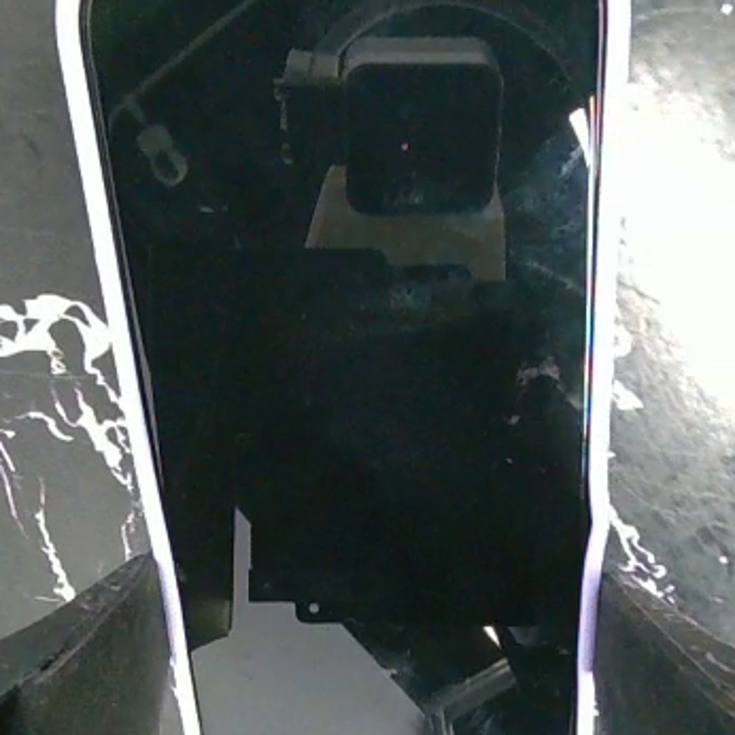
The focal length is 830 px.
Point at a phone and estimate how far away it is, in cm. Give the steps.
Pixel: (351, 183)
Edge pixels: (122, 397), (608, 397)
Size in pixels = 608 - 122 = 486 px
Real size ≈ 7.4 cm
Distance = focal length × real size / size in pixels = 830 × 7.4 / 486 = 12.6 cm
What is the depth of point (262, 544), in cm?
13.6
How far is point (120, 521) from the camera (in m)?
0.18
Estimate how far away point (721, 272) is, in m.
0.16
